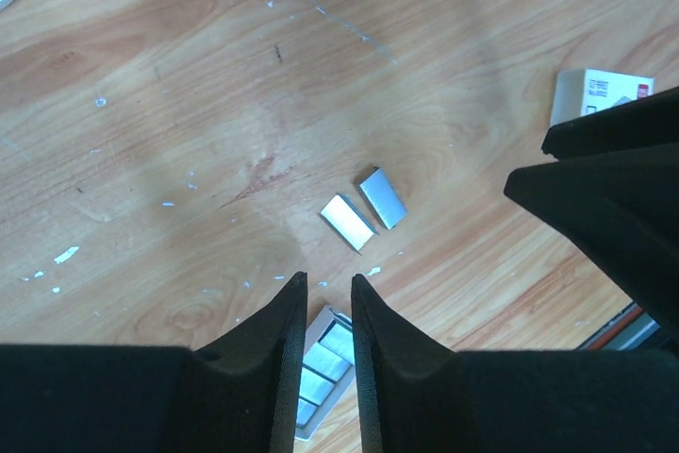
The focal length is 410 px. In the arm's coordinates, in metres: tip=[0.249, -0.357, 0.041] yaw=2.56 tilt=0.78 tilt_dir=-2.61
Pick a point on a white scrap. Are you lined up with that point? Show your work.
White scrap: at (68, 254)
Spot straight below the gripper: (300, 260)
Error right in the picture ≈ -0.087 m
Error up in the picture ≈ 0.010 m
Picture right, in the arm's axes = (cos(yaw), sin(yaw)) = (cos(2.56), sin(2.56)) = (-0.836, 0.549)
Picture up, in the arm's axes = (-sin(yaw), cos(yaw)) = (-0.549, -0.836)
Move = error right × picture right + error up × picture up = -0.087 × (-0.836, 0.549) + 0.010 × (-0.549, -0.836) = (0.067, -0.056) m
New position = tip + move = (0.249, -0.357) + (0.067, -0.056) = (0.316, -0.413) m
Distance to move = √(0.067² + (-0.056)²) = 0.087 m
Lined up (within 0.02 m)? 0.087 ≥ 0.02, so no
